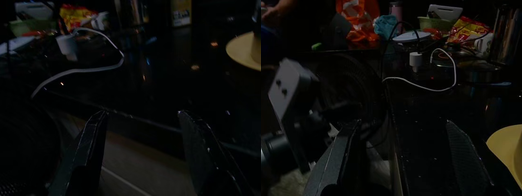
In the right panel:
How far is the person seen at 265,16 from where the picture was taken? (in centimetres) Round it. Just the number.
91
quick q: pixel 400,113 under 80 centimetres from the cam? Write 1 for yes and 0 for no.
1
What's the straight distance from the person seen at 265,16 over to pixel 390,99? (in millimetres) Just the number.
848
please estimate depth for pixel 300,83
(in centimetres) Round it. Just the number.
16
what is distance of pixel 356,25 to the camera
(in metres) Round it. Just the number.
1.10
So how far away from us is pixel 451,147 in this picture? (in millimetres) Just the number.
99
